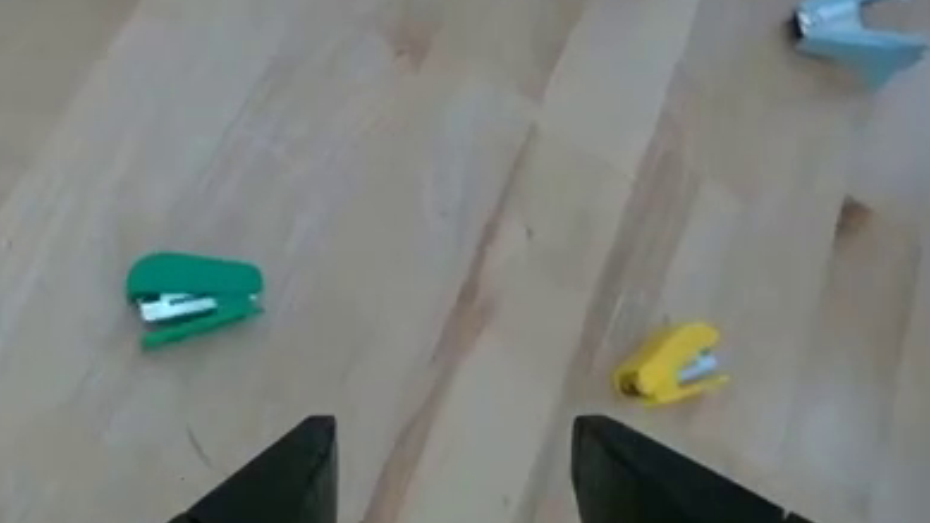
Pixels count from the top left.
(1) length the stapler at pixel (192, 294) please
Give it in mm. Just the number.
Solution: 35
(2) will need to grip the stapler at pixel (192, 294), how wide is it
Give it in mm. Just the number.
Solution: 24
